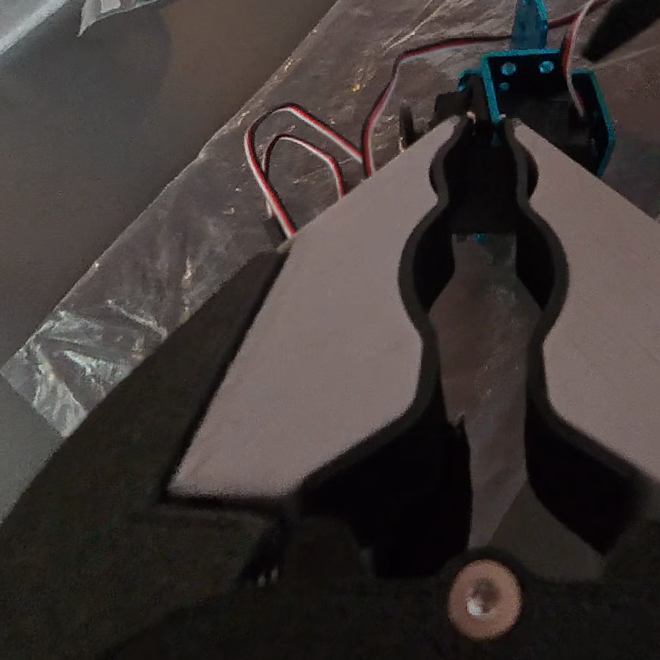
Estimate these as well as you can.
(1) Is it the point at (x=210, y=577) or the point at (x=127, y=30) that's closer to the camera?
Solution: point at (x=210, y=577)
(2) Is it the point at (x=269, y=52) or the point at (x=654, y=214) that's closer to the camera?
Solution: point at (x=654, y=214)
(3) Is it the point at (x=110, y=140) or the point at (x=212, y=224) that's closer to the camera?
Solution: point at (x=212, y=224)
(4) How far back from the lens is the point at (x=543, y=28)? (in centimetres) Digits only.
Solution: 15.0
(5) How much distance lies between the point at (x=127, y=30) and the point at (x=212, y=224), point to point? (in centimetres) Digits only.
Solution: 13.8
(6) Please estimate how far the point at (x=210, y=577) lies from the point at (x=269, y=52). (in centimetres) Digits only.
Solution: 24.9
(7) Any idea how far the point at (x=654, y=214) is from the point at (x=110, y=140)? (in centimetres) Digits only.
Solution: 22.6
